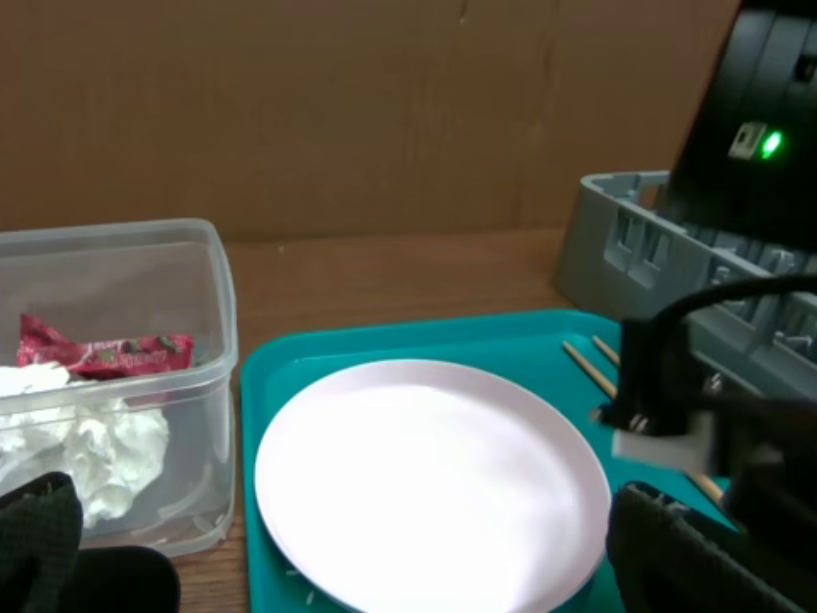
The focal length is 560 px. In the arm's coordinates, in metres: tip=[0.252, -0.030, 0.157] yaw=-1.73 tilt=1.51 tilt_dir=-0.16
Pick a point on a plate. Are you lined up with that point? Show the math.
Plate: pixel (434, 491)
Spot straight below the gripper: below the picture
Offset right in the picture ≈ 0.054 m
Offset up in the picture ≈ 0.147 m
Picture right, in the arm's axes = (cos(yaw), sin(yaw)) = (cos(-1.73), sin(-1.73)) = (-0.159, -0.987)
Picture up, in the arm's axes = (-sin(yaw), cos(yaw)) = (0.987, -0.159)
Move = offset right · picture right + offset up · picture up = 0.054 · (-0.159, -0.987) + 0.147 · (0.987, -0.159) = (0.137, -0.077) m
New position = tip + move = (0.252, -0.030) + (0.137, -0.077) = (0.389, -0.107) m
Distance to move = √(0.137² + (-0.077)²) = 0.157 m
Lined up (within 0.02 m)? 0.157 ≥ 0.02, so no
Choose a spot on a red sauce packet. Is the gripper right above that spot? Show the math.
Red sauce packet: pixel (101, 360)
Spot straight below the gripper: below the picture
Offset right in the picture ≈ -0.147 m
Offset up in the picture ≈ 0.215 m
Picture right, in the arm's axes = (cos(yaw), sin(yaw)) = (cos(-1.73), sin(-1.73)) = (-0.159, -0.987)
Picture up, in the arm's axes = (-sin(yaw), cos(yaw)) = (0.987, -0.159)
Move = offset right · picture right + offset up · picture up = -0.147 · (-0.159, -0.987) + 0.215 · (0.987, -0.159) = (0.236, 0.111) m
New position = tip + move = (0.252, -0.030) + (0.236, 0.111) = (0.488, 0.081) m
Distance to move = √(0.236² + 0.111²) = 0.261 m
Lined up (within 0.02 m)? 0.261 ≥ 0.02, so no
